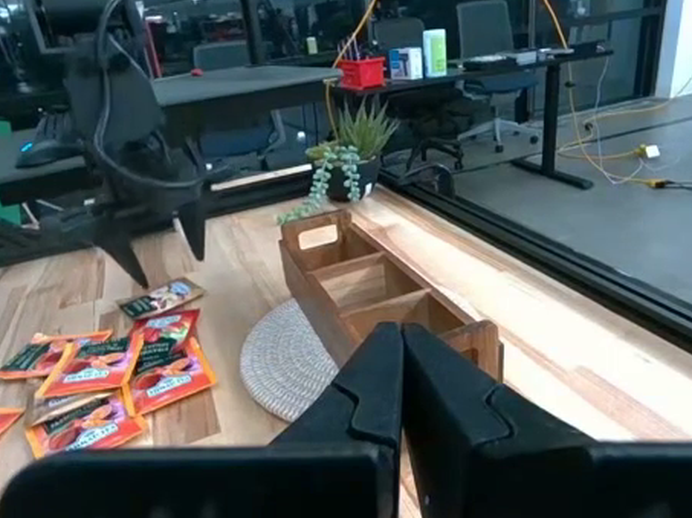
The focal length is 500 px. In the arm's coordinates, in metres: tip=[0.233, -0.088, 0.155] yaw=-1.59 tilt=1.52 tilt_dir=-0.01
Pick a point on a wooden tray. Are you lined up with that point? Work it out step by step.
Wooden tray: pixel (355, 286)
Going straight down, the gripper lands: below the picture
Offset right in the picture ~ -0.031 m
Offset up in the picture ~ 0.278 m
Picture right, in the arm's axes = (cos(yaw), sin(yaw)) = (cos(-1.59), sin(-1.59)) = (-0.019, -1.000)
Picture up, in the arm's axes = (-sin(yaw), cos(yaw)) = (1.000, -0.019)
Move = offset right * picture right + offset up * picture up = -0.031 * (-0.019, -1.000) + 0.278 * (1.000, -0.019) = (0.279, 0.026) m
Target = tip + move = (0.233, -0.088) + (0.279, 0.026) = (0.512, -0.062) m
Distance to move = sqrt(0.279**2 + 0.026**2) = 0.280 m
Lined up (within 0.02 m)? 0.280 >= 0.02, so no
